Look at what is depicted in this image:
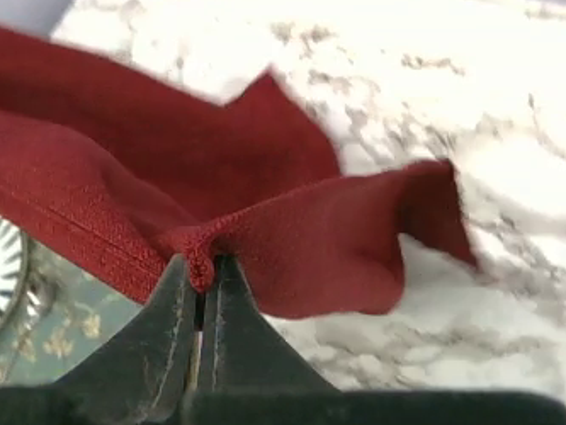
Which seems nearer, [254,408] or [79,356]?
[254,408]

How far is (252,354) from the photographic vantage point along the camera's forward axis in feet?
0.299

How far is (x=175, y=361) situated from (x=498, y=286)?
50.8 centimetres

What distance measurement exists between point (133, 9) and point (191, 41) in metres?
0.127

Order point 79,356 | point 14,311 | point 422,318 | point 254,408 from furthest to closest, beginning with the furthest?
point 14,311 → point 79,356 → point 422,318 → point 254,408

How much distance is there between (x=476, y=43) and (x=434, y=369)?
0.313 meters

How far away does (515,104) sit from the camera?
2.009 feet

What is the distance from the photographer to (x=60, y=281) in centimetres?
73.3

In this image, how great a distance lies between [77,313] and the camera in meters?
0.709

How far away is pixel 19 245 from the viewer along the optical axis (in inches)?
30.04

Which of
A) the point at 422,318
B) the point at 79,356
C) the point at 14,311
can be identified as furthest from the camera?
the point at 14,311

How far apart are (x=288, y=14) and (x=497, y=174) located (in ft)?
1.024

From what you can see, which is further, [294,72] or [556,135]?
[294,72]

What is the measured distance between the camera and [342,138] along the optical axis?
668 mm

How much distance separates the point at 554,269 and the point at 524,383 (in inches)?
3.67

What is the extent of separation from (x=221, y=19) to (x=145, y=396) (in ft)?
2.523

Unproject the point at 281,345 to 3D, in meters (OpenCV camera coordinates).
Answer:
(0.000, 0.019, 0.095)

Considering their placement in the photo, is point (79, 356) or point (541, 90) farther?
point (79, 356)

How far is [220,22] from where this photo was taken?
0.797 meters

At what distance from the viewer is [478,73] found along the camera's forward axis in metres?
0.638

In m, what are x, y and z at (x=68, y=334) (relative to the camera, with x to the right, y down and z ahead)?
(-0.229, 0.129, 0.703)

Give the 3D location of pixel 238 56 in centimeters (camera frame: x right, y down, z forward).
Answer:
(-5.2, -18.0, 76.3)

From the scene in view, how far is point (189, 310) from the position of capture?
0.110 m
